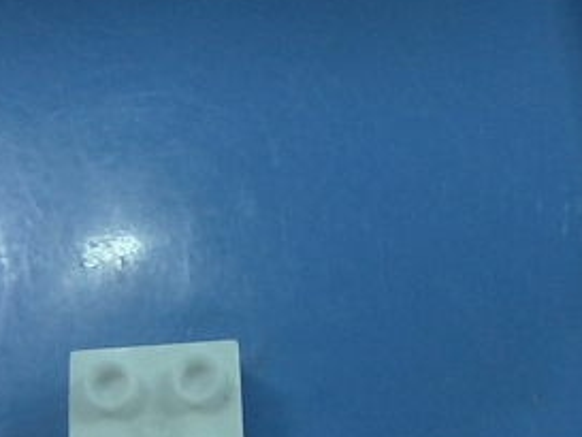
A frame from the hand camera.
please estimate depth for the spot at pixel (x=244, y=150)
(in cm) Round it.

Close to 23 centimeters.

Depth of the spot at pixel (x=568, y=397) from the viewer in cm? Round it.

Approximately 21 centimeters.

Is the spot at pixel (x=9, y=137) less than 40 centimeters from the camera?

Yes.

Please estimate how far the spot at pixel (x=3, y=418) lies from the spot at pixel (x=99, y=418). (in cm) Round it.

That's roughly 3 centimeters.

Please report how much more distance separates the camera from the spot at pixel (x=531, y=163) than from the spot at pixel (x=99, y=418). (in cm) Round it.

Just about 5 centimeters.

